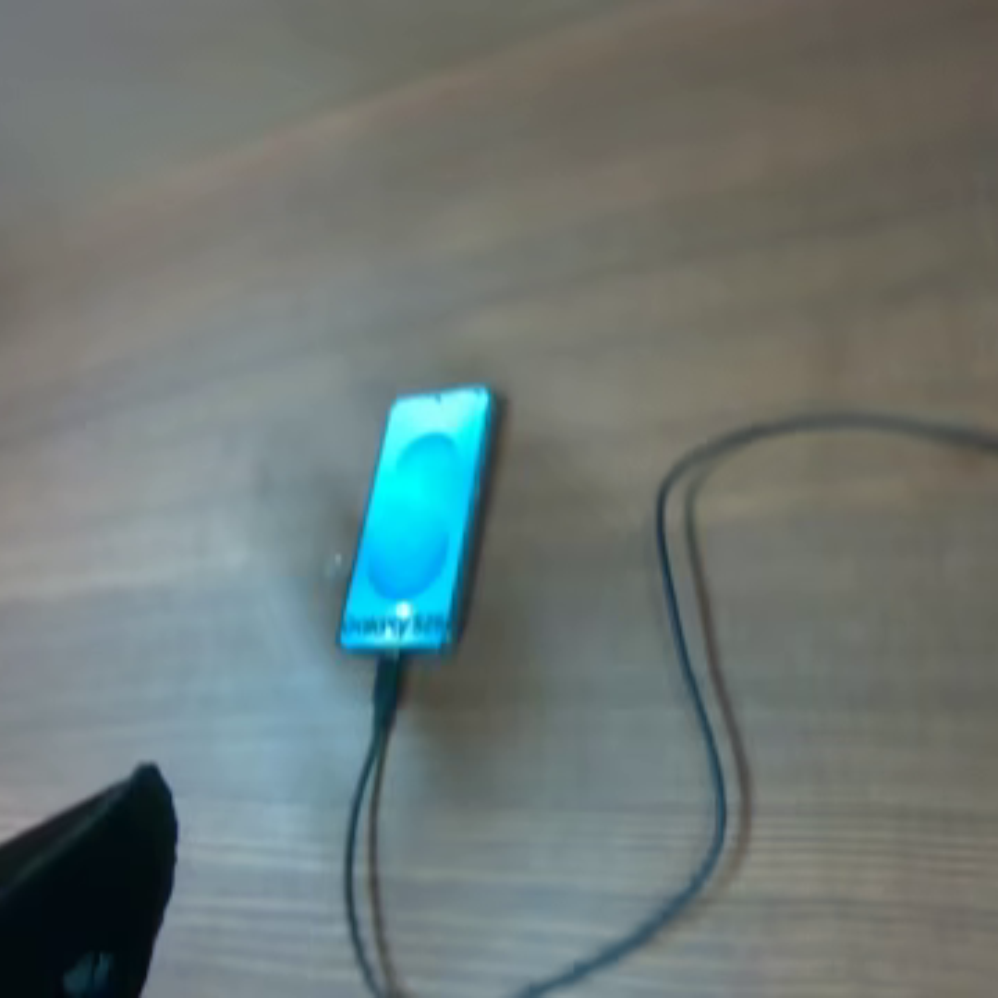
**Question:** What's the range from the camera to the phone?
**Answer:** 460 mm

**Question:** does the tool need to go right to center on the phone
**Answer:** No

